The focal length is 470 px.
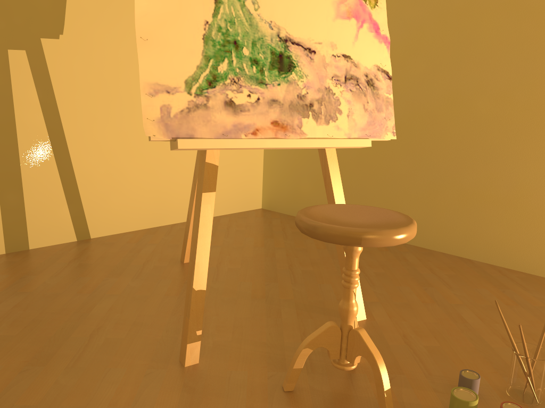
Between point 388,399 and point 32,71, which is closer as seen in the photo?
point 388,399

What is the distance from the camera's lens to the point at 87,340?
5.55 feet

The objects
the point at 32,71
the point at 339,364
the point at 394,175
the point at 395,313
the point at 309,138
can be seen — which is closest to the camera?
the point at 339,364

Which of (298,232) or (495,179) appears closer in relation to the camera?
(495,179)

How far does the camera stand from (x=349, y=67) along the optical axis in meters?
1.84

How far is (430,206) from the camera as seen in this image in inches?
117

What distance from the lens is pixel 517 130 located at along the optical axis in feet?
8.45

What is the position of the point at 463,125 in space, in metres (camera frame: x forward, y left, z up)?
(2.77, -1.12, 0.46)

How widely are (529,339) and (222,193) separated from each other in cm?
238

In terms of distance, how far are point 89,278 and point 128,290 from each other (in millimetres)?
258

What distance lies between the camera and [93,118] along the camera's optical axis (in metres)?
2.82

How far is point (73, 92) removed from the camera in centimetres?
271

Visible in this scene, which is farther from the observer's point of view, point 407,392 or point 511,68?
point 511,68

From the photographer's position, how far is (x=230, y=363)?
159cm

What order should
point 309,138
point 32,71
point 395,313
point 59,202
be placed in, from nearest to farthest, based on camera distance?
point 309,138, point 395,313, point 32,71, point 59,202

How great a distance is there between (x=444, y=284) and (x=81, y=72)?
2.32 meters

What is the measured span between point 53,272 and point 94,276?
22 cm

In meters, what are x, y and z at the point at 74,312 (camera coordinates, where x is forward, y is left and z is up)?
(1.92, 0.81, -0.44)

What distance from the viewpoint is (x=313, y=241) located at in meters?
3.07

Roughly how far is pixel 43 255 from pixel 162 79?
161 centimetres

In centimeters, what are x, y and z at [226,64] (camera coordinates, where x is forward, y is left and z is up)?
(156, 15, 46)

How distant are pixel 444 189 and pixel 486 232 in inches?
13.7

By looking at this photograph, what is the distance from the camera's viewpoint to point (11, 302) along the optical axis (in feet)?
6.52
